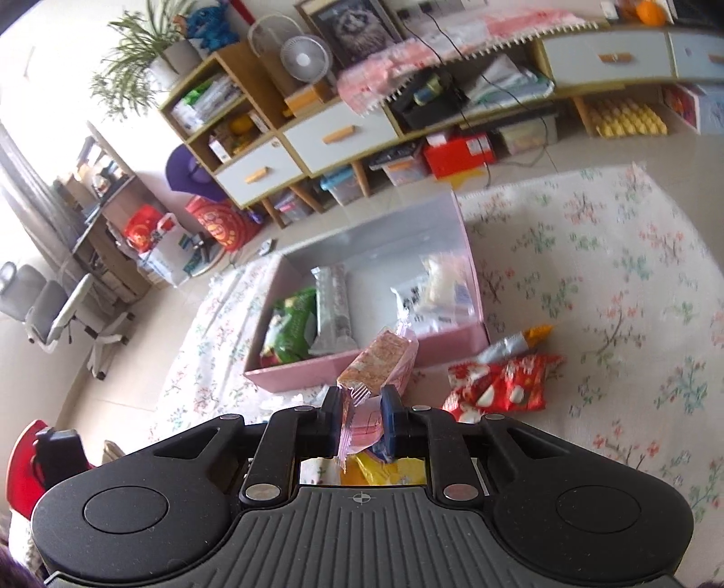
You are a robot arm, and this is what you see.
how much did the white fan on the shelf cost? can't tell from a photo
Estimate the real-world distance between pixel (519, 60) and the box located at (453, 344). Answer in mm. 1053 mm
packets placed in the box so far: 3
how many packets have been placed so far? 3 packets
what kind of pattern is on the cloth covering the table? small flowers and leafy sprigs
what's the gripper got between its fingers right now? it looks like it's holding a clear, pinkish plastic packet with something brownish inside.
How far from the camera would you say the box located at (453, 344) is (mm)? 259 mm
